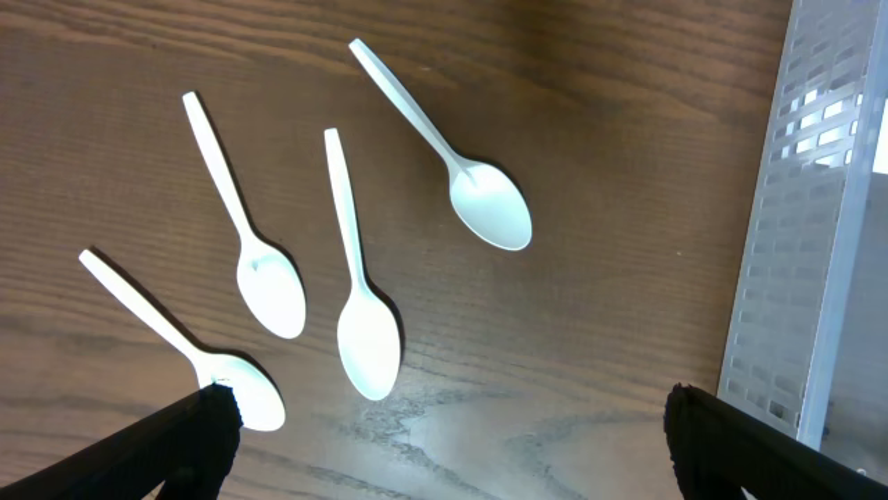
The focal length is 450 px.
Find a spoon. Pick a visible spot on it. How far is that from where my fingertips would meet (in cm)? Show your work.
Where the fingertips would meet: at (442, 410), depth ~ 9.5 cm
Spoon: at (269, 284), depth ~ 28.2 cm
Ahead = object depth - fingertip depth = 28.2 - 9.5 = 18.7 cm
Right of the fingertips ~ -11.0 cm
Down from the fingertips ~ -1.3 cm
Distance = sqrt(ahead**2 + right**2 + down**2) = sqrt(18.7**2 + (-11.0)**2 + (-1.3)**2) = 21.7 cm
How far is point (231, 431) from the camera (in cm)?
9.5
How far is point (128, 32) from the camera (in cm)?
28.9
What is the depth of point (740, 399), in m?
0.24
